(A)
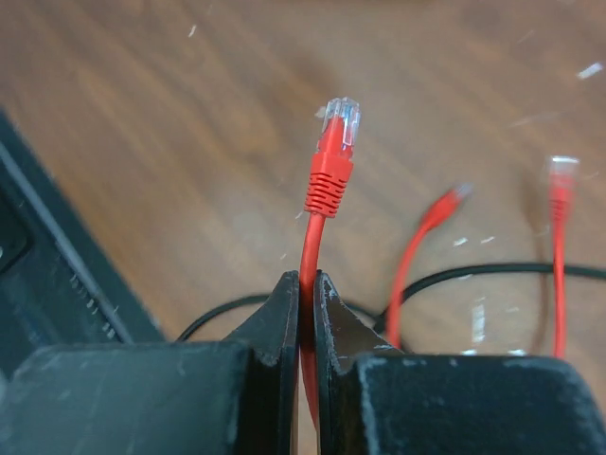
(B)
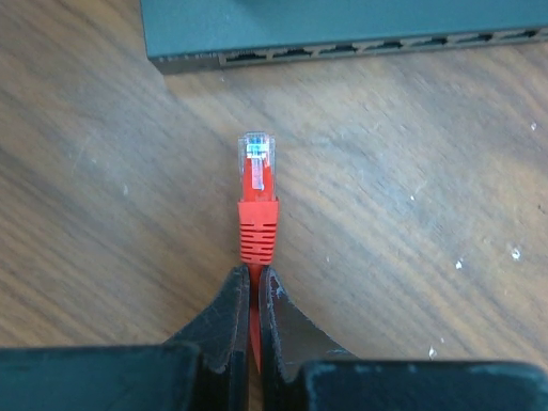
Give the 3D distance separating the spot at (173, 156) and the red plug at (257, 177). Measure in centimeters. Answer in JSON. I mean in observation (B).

{"result_cm": 3.5}

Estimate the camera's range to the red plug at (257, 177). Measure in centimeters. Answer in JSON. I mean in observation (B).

{"result_cm": 13.1}

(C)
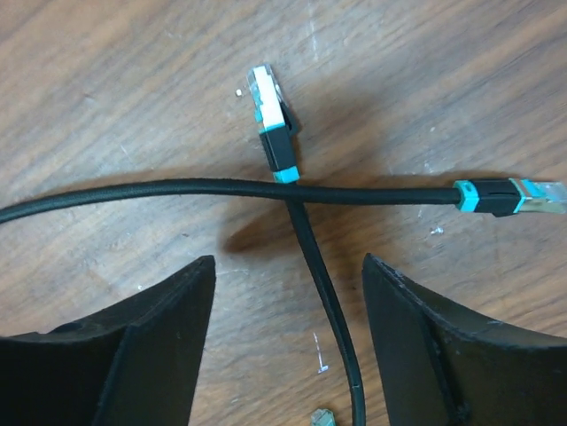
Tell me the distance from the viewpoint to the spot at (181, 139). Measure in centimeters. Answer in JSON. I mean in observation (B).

{"result_cm": 14.6}

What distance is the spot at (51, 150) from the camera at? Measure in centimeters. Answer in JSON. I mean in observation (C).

{"result_cm": 15.2}

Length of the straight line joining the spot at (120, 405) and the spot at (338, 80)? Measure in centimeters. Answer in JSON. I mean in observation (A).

{"result_cm": 31.7}

